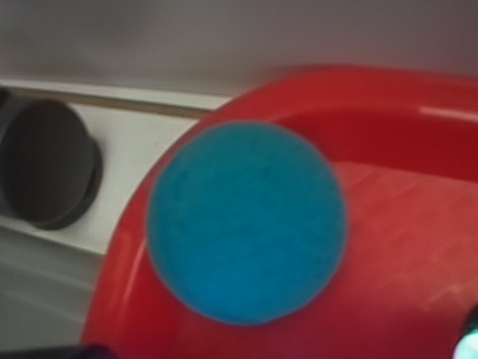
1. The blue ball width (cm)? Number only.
4.2
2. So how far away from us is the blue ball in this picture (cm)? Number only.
8.5
